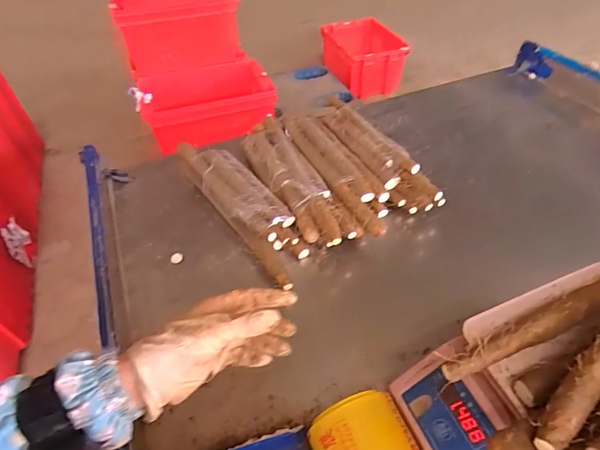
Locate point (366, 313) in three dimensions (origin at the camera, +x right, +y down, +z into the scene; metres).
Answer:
(0.126, 0.167, 0.714)

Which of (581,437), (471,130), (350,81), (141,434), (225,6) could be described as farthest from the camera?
(350,81)

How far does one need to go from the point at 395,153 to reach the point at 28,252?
165.4 centimetres

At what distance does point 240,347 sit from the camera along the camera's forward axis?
1.290ft

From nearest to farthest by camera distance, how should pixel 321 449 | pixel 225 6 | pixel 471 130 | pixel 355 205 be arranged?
1. pixel 321 449
2. pixel 355 205
3. pixel 471 130
4. pixel 225 6

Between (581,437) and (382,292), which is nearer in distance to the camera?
(581,437)

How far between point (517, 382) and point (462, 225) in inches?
17.15

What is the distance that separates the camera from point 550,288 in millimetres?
458

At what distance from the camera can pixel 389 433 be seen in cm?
38.0

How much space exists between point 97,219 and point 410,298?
0.57 metres

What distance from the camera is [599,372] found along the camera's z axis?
336mm

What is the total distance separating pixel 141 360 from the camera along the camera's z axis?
30.7 centimetres

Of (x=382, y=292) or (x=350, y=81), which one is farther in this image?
(x=350, y=81)

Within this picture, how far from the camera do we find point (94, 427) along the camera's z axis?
29.2cm

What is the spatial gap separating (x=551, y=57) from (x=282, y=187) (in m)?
0.98

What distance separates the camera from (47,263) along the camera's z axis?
1760 mm

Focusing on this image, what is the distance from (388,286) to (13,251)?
153.6 centimetres

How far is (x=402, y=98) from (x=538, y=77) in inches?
17.03

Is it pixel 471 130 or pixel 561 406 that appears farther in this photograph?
pixel 471 130

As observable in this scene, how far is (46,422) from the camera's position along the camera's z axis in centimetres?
28.8

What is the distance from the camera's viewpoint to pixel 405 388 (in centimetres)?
46.6

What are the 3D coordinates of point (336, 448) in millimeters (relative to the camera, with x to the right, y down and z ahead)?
(37, 227, 384)

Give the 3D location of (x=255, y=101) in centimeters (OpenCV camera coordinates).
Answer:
(-21.0, -58.3, 178.3)
